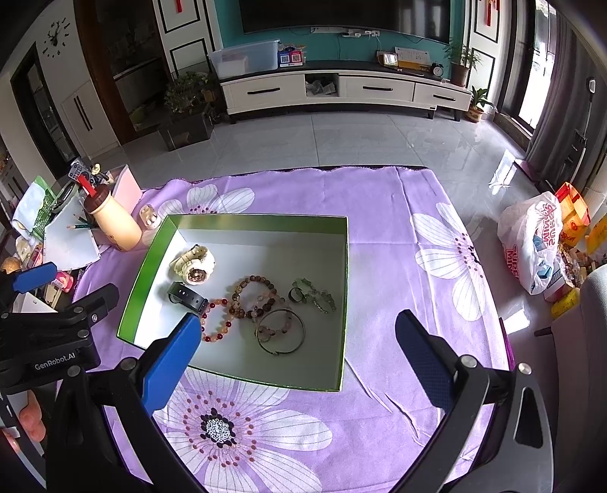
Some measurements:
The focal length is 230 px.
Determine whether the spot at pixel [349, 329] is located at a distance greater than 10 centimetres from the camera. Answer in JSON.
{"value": true}
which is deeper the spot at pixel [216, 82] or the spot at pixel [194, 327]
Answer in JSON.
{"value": "spot at pixel [216, 82]"}
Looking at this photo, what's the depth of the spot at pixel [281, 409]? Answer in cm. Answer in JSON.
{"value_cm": 22.8}
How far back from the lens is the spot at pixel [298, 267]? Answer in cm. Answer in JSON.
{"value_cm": 33.5}
